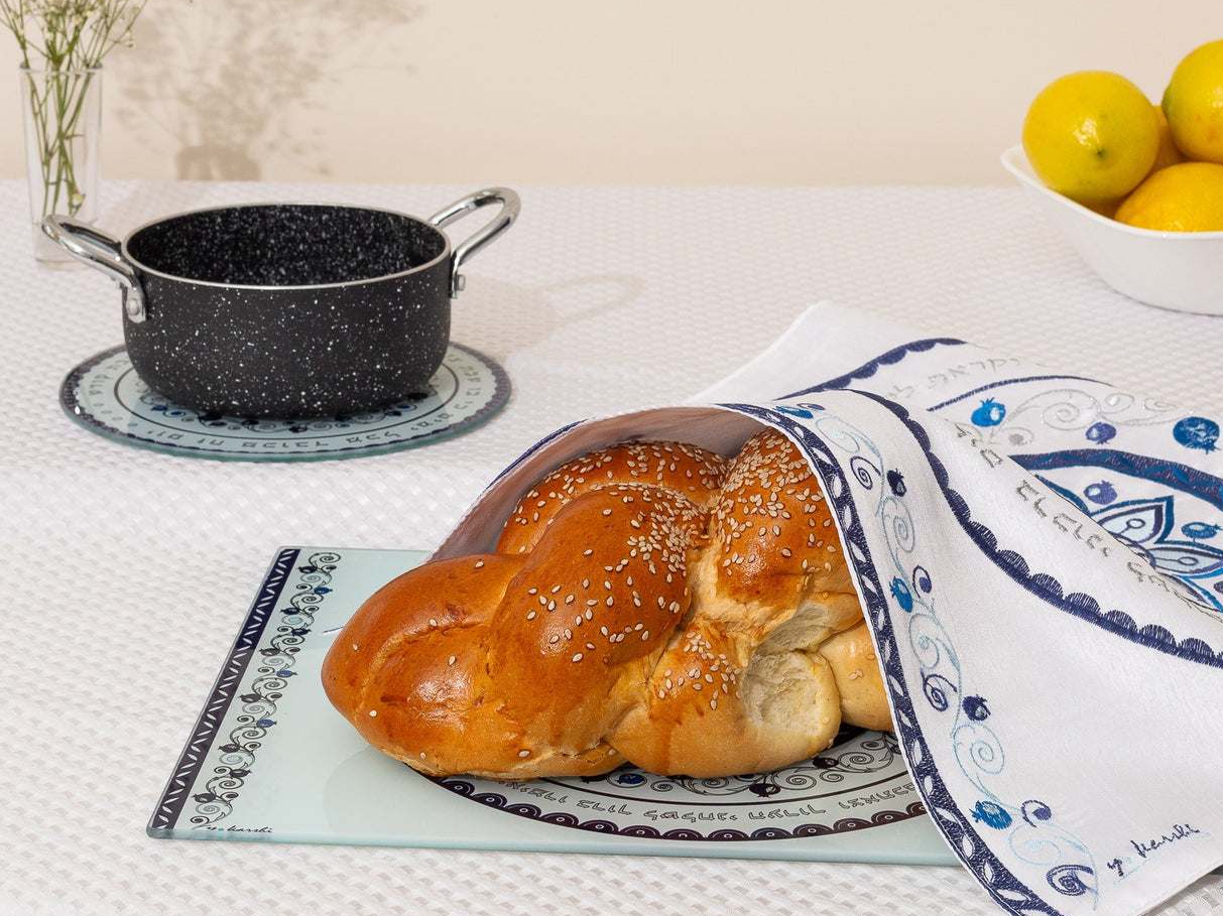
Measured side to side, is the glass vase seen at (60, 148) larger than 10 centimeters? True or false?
False.
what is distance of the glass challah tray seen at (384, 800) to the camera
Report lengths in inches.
30.5 inches.
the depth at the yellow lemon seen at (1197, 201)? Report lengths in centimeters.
122.6 centimeters.
